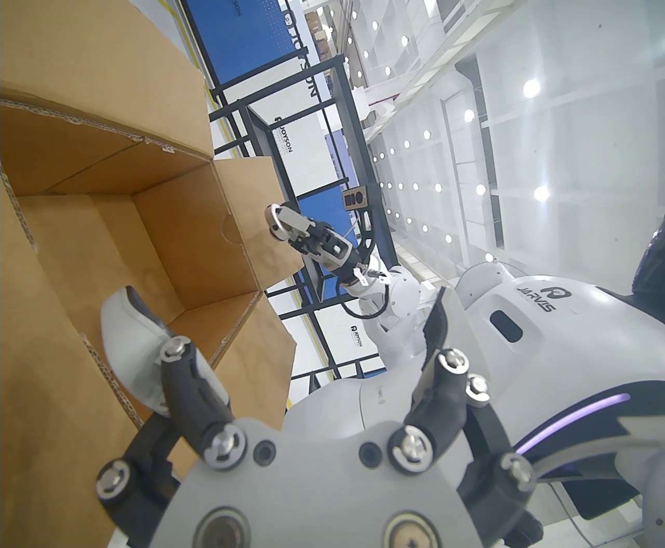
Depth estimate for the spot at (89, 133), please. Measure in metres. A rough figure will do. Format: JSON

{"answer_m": 0.19}

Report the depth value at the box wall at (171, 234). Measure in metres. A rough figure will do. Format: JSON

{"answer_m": 0.41}

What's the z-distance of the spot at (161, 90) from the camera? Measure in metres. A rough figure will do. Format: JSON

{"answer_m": 0.26}

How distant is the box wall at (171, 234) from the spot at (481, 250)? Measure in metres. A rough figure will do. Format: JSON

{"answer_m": 6.47}

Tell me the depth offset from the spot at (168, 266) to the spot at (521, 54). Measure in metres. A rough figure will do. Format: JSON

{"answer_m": 3.21}

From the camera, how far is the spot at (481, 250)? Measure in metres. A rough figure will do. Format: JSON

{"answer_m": 5.51}

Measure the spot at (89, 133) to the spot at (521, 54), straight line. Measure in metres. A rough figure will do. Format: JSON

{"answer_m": 6.05}

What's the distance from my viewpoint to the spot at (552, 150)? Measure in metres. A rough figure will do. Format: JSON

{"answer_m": 3.87}

